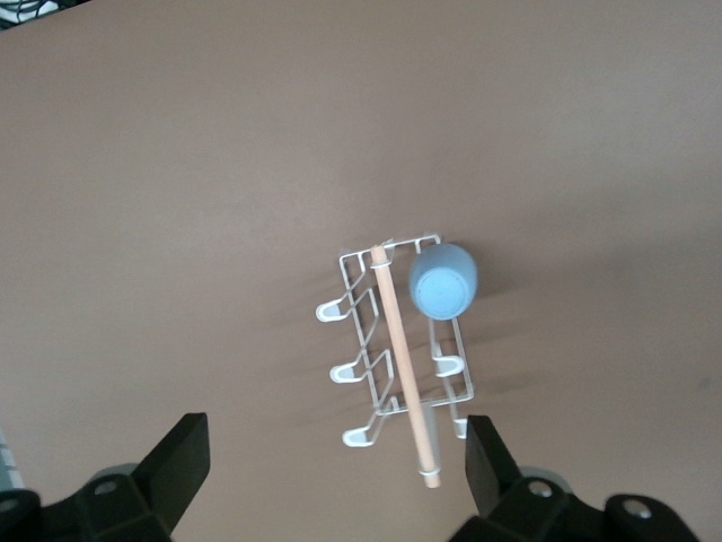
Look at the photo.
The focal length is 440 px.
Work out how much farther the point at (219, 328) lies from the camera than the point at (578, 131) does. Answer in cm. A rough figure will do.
9
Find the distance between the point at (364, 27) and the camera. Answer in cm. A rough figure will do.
54
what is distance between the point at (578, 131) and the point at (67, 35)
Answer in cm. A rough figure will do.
68
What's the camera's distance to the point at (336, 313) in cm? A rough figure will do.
44
